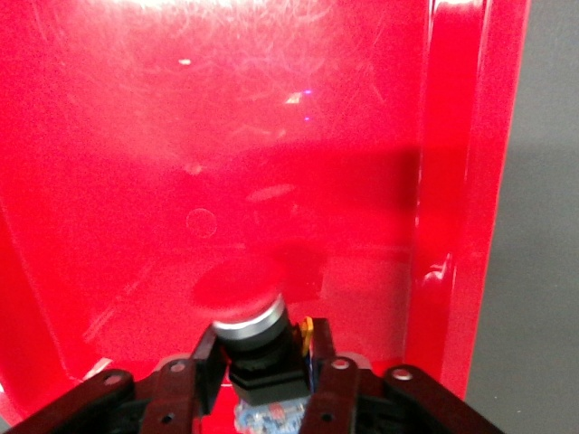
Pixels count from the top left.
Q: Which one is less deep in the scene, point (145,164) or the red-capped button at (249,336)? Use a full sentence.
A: Measured from the camera, the closer of point (145,164) and the red-capped button at (249,336) is the red-capped button at (249,336).
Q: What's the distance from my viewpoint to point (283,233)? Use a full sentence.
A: Along the camera's viewing axis, point (283,233) is 0.180 m out.
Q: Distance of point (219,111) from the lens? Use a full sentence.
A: Point (219,111) is at a depth of 0.160 m.
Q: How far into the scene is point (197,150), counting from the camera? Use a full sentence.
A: Seen from the camera, point (197,150) lies at a depth of 0.167 m.
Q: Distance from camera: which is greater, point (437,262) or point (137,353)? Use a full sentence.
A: Between point (437,262) and point (137,353), the more distant from the lens is point (137,353).
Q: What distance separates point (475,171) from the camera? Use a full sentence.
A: The depth of point (475,171) is 0.140 m.
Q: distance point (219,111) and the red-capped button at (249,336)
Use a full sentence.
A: The distance from point (219,111) to the red-capped button at (249,336) is 0.099 m.
